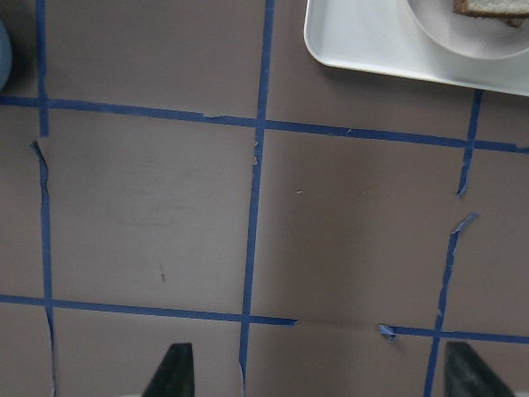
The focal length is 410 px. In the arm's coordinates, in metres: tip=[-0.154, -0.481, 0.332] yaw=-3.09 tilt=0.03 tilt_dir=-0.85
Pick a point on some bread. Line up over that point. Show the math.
Bread: pixel (528, 5)
Spot straight below the gripper: (302, 228)
Error right in the picture ≈ 0.220 m
Error up in the picture ≈ 0.221 m
Picture right, in the arm's axes = (cos(yaw), sin(yaw)) = (cos(-3.09), sin(-3.09)) = (-0.999, -0.052)
Picture up, in the arm's axes = (-sin(yaw), cos(yaw)) = (0.052, -0.999)
Move = error right × picture right + error up × picture up = 0.220 × (-0.999, -0.052) + 0.221 × (0.052, -0.999) = (-0.208, -0.232) m
Goal = tip + move = (-0.154, -0.481) + (-0.208, -0.232) = (-0.362, -0.713) m
Distance to move = √((-0.208)² + (-0.232)²) = 0.312 m
Lined up before the move (within 0.02 m)? 0.312 ≥ 0.02, so no
